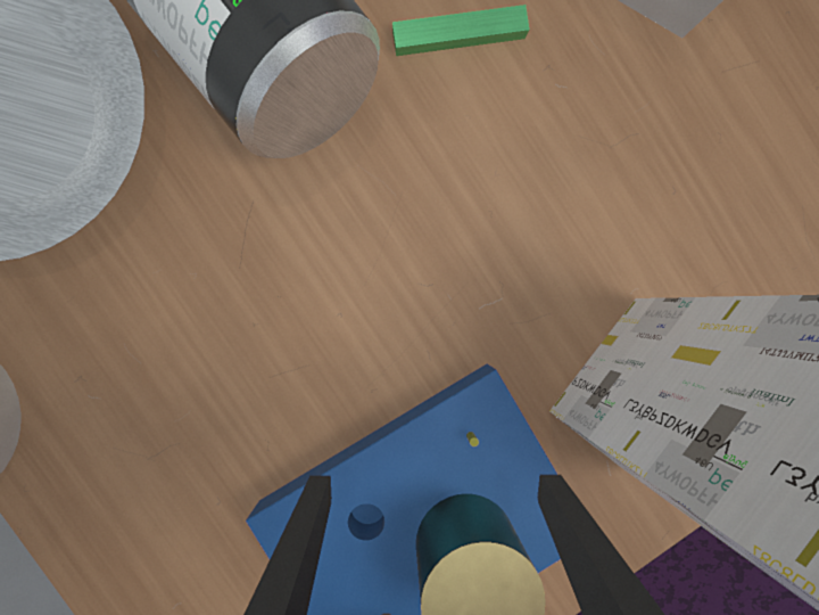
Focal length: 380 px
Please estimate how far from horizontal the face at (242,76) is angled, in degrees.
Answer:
Around 33 deg.
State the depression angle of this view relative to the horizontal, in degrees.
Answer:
Around 88 deg.
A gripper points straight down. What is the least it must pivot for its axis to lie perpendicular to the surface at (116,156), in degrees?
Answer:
Around 23 deg.
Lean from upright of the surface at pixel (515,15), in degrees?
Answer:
Around 90 deg.
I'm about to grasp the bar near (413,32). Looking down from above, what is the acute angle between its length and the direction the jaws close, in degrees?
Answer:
Around 9 deg.
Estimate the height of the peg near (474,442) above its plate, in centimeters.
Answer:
Around 0.9 centimeters.
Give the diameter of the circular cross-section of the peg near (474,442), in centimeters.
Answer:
Around 0.4 centimeters.
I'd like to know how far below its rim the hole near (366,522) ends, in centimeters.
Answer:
Around 1.4 centimeters.
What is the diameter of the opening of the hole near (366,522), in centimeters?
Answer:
Around 1.8 centimeters.
